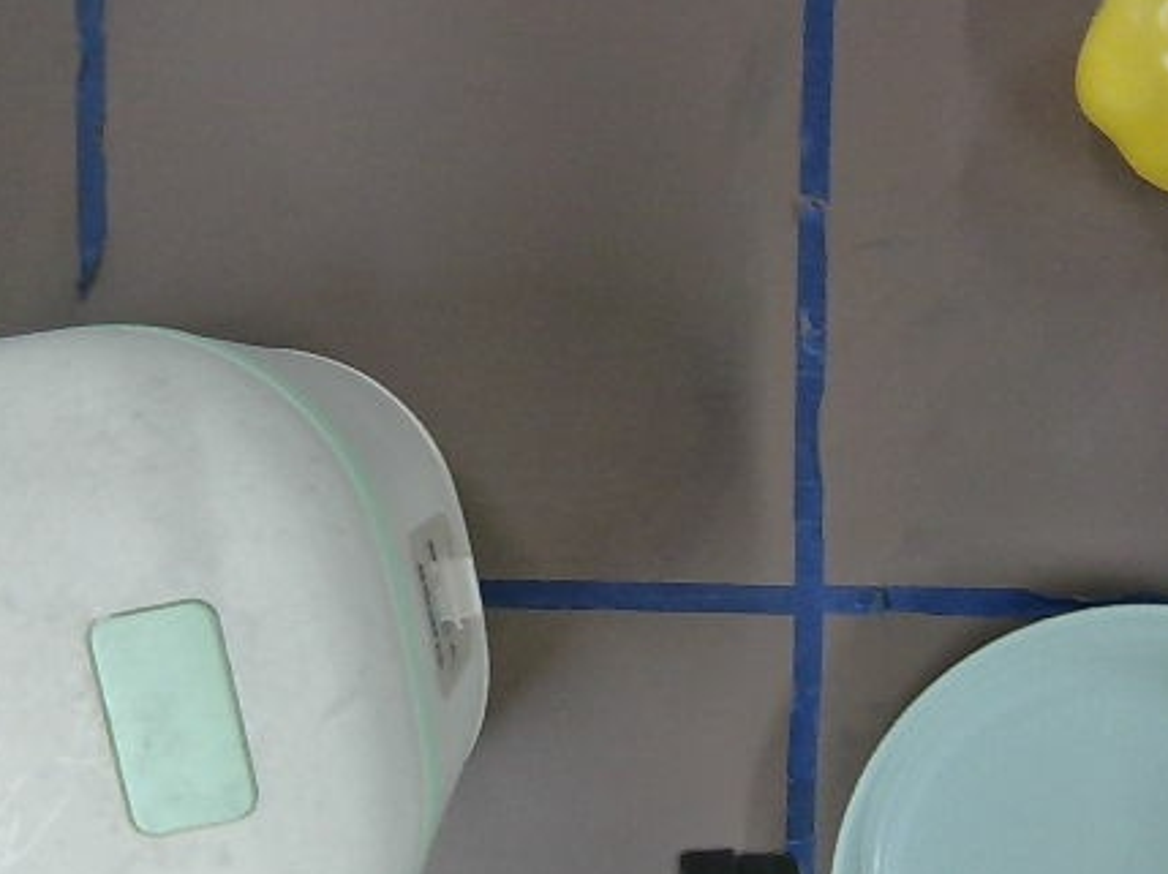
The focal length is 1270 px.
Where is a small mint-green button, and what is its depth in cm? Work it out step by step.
Location: (161, 665)
Endpoints: (149, 607), (198, 825)
Apparent span = √((198 − 149)² + (825 − 607)²) = 223 px
Physical span ≈ 4.5 cm
Distance = focal length × physical span / apparent span = 1270 × 4.5 / 223 = 25.6 cm
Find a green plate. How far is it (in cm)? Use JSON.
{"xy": [1142, 826], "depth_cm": 43.3}
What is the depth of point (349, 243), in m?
0.430
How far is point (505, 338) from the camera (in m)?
0.431
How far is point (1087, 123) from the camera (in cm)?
42.0
